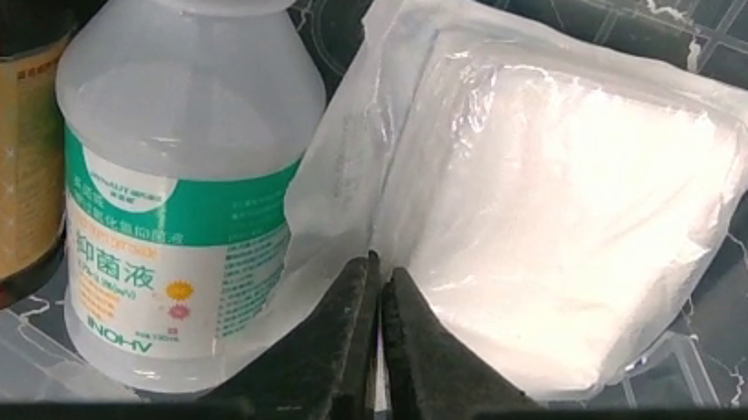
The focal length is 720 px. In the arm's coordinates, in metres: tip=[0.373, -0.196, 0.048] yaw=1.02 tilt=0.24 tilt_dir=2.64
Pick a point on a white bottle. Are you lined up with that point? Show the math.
White bottle: at (191, 90)
Where the gripper would land: (383, 187)
Offset right in the picture ≈ -0.028 m
Offset up in the picture ≈ 0.048 m
Picture right, in the arm's axes = (cos(yaw), sin(yaw)) = (cos(1.02), sin(1.02)) = (0.523, 0.852)
Picture up, in the arm's axes = (-sin(yaw), cos(yaw)) = (-0.852, 0.523)
Move = offset right · picture right + offset up · picture up = -0.028 · (0.523, 0.852) + 0.048 · (-0.852, 0.523) = (-0.056, 0.001) m
New position = tip + move = (0.373, -0.196) + (-0.056, 0.001) = (0.317, -0.195) m
Length of the move = √((-0.056)² + 0.001²) = 0.056 m
Lined up (within 0.02 m)? 0.056 ≥ 0.02, so no
